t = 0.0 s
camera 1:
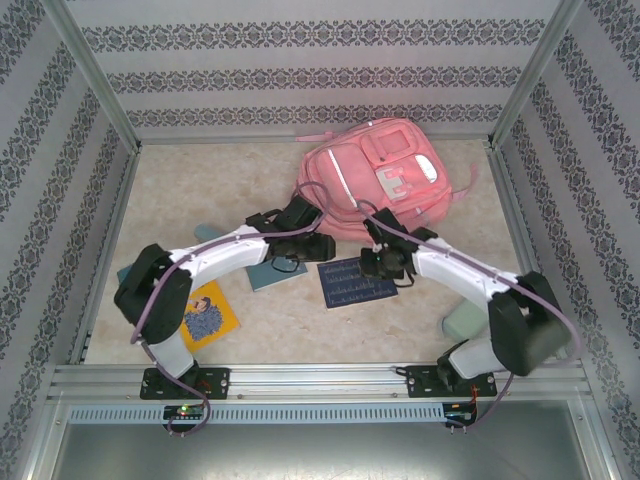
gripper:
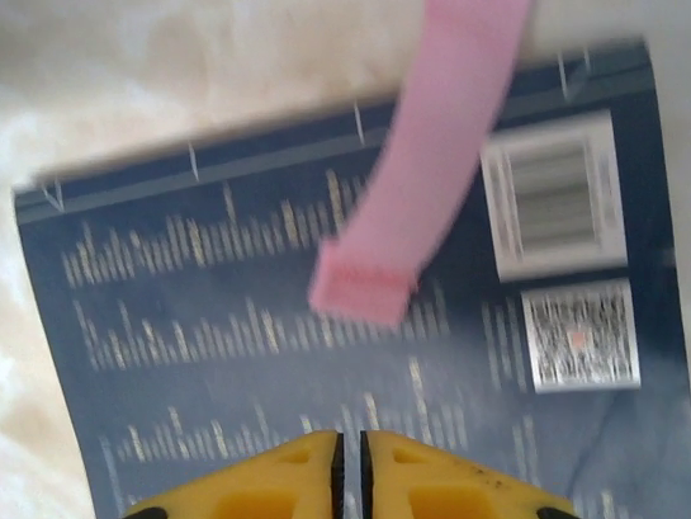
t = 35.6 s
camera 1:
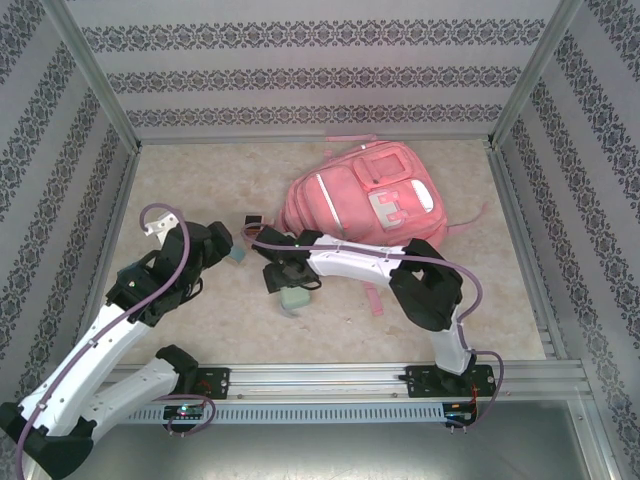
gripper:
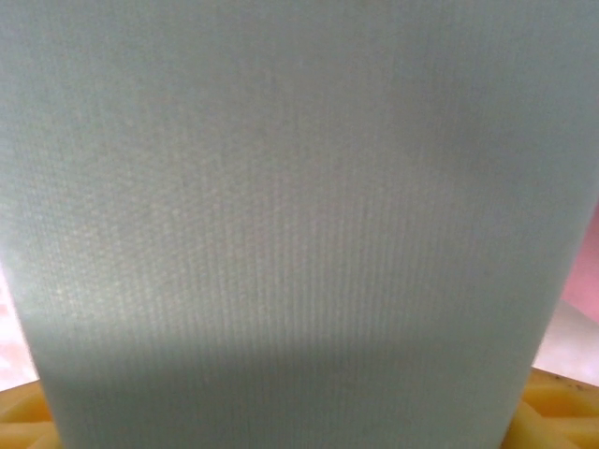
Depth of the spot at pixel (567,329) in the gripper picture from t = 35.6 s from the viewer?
The depth is 12.4 cm.
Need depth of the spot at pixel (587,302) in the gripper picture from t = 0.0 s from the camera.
Its depth is about 12.2 cm.
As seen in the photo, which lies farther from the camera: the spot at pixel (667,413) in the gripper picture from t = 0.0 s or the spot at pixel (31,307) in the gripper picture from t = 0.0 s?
The spot at pixel (31,307) in the gripper picture from t = 0.0 s, I'd say.
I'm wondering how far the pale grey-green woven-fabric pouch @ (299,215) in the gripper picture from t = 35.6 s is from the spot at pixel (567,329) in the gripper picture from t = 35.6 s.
Approximately 12.5 cm.
